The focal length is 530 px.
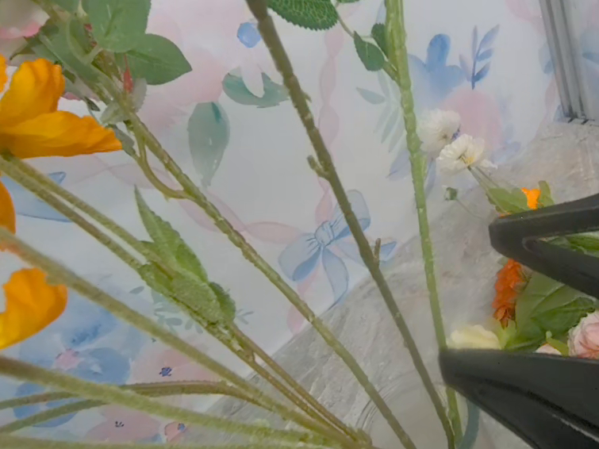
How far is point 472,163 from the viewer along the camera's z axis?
61.1 centimetres

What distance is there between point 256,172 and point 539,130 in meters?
0.508

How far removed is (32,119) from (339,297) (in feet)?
1.870

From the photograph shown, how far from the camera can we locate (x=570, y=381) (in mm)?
133

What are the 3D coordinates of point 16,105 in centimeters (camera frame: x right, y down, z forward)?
(-10.0, -4.3, 23.6)

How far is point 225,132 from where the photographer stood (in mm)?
663

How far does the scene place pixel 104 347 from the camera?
662mm

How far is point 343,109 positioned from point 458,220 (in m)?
0.221

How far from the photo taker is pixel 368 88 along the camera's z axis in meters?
0.721

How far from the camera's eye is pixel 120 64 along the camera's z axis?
1.029 feet

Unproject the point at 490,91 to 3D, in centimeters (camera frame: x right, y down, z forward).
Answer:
(30.6, -19.9, 80.4)

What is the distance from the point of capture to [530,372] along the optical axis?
144 mm

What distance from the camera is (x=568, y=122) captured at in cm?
81.4

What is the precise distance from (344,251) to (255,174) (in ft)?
0.530

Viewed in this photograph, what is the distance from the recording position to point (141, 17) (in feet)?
0.956

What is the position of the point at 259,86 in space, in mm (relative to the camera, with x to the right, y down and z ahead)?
(-40, -153, 666)
